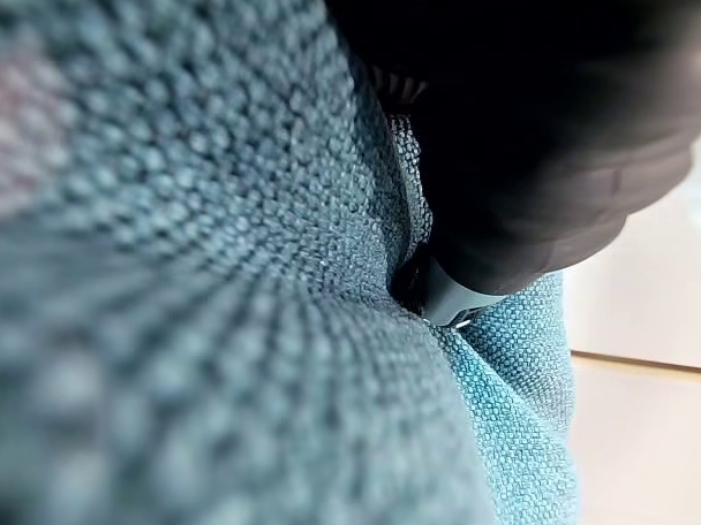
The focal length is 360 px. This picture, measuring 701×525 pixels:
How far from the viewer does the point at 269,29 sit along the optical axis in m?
0.058

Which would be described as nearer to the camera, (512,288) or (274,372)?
(274,372)

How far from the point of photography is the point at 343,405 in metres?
0.059

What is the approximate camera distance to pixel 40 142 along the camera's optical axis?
1.84 inches

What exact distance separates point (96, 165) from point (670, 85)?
75 mm

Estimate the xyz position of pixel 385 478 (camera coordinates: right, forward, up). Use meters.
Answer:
(0.006, 0.060, -0.037)

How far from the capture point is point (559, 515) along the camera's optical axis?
0.307 feet

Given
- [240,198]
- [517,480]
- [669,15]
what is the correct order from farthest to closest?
[517,480] > [240,198] > [669,15]

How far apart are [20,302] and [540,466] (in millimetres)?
118

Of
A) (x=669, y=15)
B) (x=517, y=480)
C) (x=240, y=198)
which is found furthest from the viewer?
(x=517, y=480)

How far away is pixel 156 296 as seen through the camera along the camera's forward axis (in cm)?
5.1

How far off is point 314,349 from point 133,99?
43mm

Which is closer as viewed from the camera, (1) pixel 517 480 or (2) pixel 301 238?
(2) pixel 301 238

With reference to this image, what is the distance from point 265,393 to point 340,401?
0.013m

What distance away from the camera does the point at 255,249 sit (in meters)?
0.063

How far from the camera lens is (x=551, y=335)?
0.376 feet

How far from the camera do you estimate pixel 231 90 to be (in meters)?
0.056

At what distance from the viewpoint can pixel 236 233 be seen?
6.2 centimetres

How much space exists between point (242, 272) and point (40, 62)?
0.115ft

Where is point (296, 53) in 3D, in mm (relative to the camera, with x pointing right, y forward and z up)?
(-9, 62, 34)

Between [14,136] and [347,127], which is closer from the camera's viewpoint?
[14,136]

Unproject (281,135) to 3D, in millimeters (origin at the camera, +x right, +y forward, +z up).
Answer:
(-12, 63, 21)
